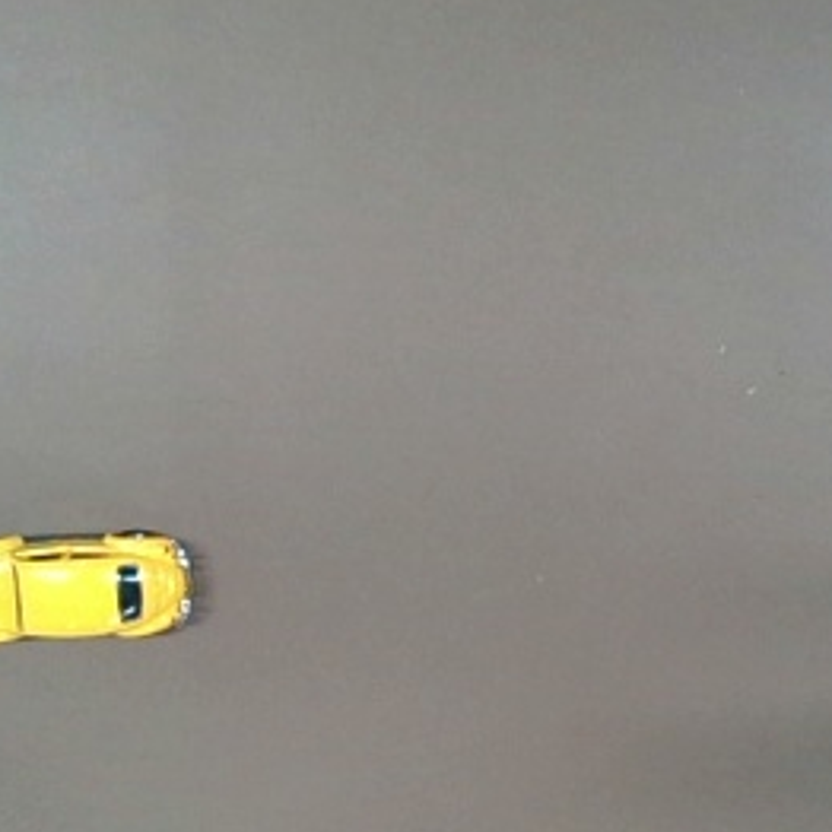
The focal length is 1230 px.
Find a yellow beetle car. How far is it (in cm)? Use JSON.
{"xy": [109, 582], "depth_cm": 53.8}
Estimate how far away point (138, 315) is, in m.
0.550
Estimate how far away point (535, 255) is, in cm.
54.5
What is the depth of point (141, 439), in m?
0.559
